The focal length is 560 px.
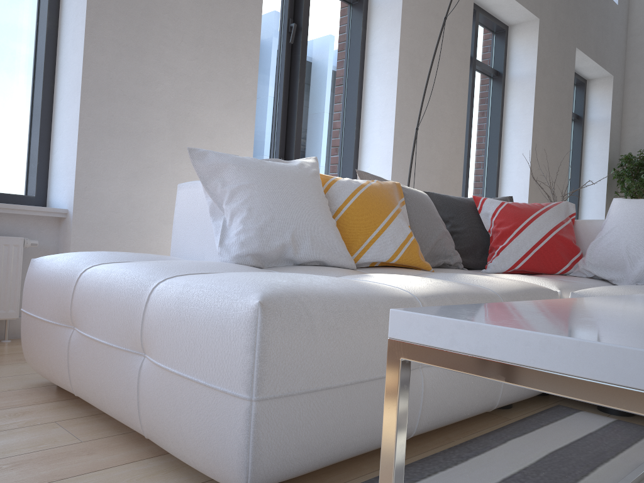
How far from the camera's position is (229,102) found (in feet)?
10.2

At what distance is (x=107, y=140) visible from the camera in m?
2.64

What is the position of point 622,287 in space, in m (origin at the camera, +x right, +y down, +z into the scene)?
(1.02, 0.16, 1.90)

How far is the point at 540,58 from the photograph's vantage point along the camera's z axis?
5860 mm

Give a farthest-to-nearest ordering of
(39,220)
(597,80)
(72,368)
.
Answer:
(597,80), (39,220), (72,368)

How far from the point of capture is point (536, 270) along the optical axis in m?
2.60

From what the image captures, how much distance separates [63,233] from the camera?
2606 millimetres

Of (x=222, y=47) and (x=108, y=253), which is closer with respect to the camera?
(x=108, y=253)

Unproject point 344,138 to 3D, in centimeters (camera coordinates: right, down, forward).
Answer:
(18, -82, 445)

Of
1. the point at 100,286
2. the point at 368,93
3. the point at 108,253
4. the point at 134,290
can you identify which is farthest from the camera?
the point at 368,93

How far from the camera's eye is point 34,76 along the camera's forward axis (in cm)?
283

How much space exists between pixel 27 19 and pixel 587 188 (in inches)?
276

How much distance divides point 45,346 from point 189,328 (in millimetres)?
790

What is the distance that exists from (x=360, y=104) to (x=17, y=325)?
9.54ft

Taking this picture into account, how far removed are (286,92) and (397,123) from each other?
87cm

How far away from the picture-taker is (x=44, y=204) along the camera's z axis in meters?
2.77

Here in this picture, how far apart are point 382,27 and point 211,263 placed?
10.9 ft

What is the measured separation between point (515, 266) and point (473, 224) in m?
0.34

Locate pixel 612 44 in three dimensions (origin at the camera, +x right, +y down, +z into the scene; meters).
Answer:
(3.84, -2.60, 7.37)

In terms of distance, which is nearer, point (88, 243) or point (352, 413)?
point (352, 413)

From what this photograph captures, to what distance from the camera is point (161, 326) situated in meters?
1.19

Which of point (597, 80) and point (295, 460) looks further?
point (597, 80)

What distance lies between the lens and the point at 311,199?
76.9 inches
